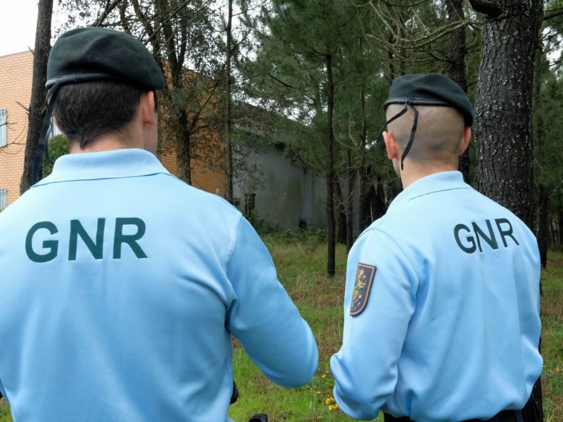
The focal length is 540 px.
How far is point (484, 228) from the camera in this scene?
70.3 inches

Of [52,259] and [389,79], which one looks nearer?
[52,259]

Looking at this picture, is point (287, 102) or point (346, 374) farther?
point (287, 102)

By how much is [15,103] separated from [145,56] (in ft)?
61.9

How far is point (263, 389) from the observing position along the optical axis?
16.4ft

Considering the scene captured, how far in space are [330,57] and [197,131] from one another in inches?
211

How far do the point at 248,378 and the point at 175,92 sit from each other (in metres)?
9.80

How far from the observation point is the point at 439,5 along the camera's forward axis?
1064 centimetres

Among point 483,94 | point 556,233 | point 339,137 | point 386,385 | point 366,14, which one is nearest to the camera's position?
point 386,385

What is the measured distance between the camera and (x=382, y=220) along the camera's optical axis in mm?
1785

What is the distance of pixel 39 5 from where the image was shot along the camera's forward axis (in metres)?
5.63

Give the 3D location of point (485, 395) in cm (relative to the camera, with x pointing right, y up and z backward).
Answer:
(63, -57, -167)

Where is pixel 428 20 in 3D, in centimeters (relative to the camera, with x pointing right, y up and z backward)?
(276, 359, -1018)

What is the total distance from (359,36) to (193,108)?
535 cm

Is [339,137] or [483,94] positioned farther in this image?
[339,137]

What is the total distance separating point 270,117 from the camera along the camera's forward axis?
14951 millimetres

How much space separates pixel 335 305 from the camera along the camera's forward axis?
8.41 m

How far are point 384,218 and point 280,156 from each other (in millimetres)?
22942

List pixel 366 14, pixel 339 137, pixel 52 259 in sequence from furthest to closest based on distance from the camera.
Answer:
pixel 339 137 → pixel 366 14 → pixel 52 259

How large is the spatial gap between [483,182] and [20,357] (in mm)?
2726

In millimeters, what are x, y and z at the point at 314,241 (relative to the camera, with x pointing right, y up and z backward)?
(1069, -999, -17354)

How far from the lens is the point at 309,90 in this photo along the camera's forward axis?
38.5 feet

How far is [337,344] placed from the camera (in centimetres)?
605
